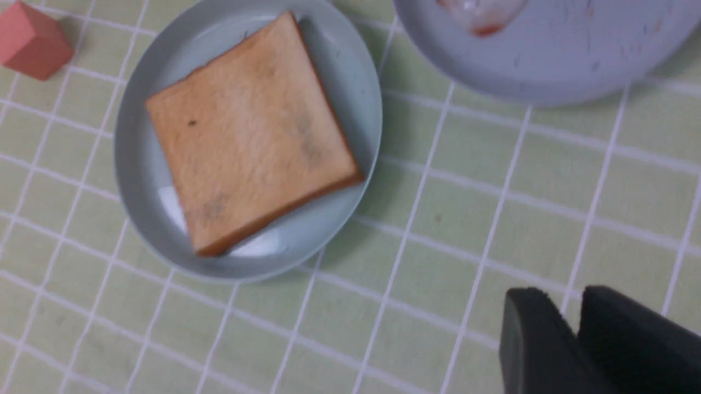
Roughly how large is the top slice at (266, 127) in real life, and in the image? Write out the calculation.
Actual size: about 11.5 cm
Opposite edges: (169, 169), (327, 101)
Apparent size = sqrt((327 - 169)^2 + (169 - 101)^2) = 172 px
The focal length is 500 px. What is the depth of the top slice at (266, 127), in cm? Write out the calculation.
Depth = focal length * actual size / apparent size = 500 * 11.5 / 172 = 33.4 cm
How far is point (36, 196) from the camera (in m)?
0.382
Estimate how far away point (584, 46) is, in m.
0.288
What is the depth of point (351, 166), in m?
0.294
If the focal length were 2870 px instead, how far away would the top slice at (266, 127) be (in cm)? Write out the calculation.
Depth = focal length * actual size / apparent size = 2870 * 11.5 / 172 = 191.9 cm
